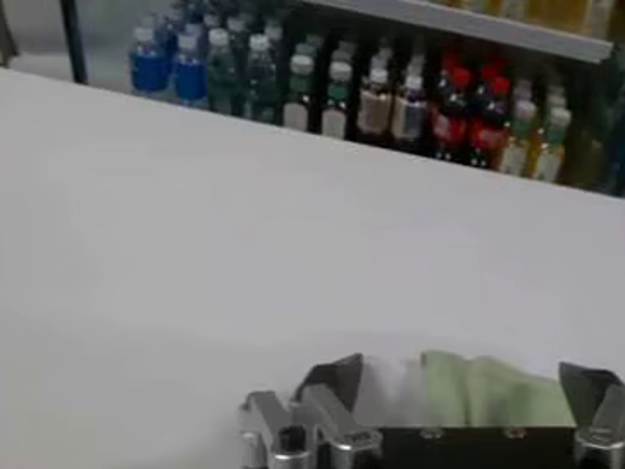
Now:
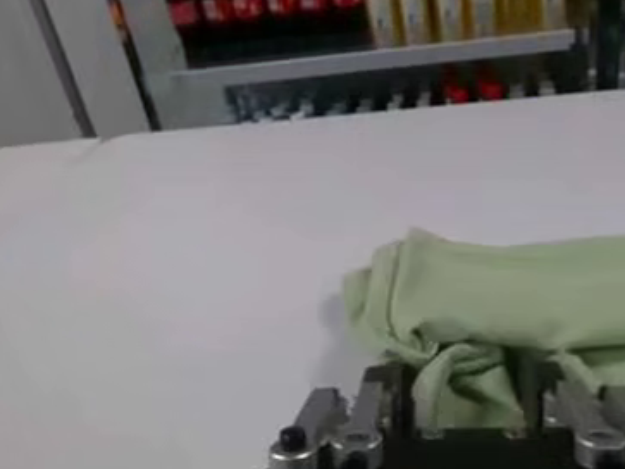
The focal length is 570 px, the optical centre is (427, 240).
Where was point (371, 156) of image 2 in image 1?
[384, 267]
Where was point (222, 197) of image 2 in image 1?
[107, 296]
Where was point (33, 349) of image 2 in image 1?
out of view
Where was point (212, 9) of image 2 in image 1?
out of view
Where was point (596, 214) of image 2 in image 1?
out of view
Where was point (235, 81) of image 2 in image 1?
out of view
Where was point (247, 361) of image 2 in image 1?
out of view
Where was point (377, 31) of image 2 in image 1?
out of view
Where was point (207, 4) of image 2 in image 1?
out of view
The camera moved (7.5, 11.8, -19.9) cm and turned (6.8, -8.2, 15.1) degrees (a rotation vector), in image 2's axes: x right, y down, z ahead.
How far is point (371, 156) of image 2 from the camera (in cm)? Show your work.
In image 1: (384, 267)
Lens distortion: small
Corrected for the turn = (384, 267) rotated by (-6.8, 8.2, -15.1) degrees = (482, 335)
Shift in y = 335 - 156 = 179 px
Pixels from centre = 335 - 240 = 95 px
Depth = (focal length × move down - pixels from centre × move ahead) / shift = (570 × 11.8 - 95 × (-19.9)) / 179 = (6726 - (-1890.5)) / 179 = 8616.5 / 179 = 48.1 cm
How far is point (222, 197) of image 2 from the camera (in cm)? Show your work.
In image 1: (107, 296)
Lens distortion: small
Corrected for the turn = (107, 296) rotated by (-6.8, 8.2, -15.1) degrees = (232, 428)
Shift in y = 428 - 197 = 231 px
Pixels from centre = 428 - 240 = 188 px
Depth = (focal length × move down - pixels from centre × move ahead) / shift = (570 × 11.8 - 188 × (-19.9)) / 231 = (6726 - (-3741.2)) / 231 = 10467.2 / 231 = 45.3 cm
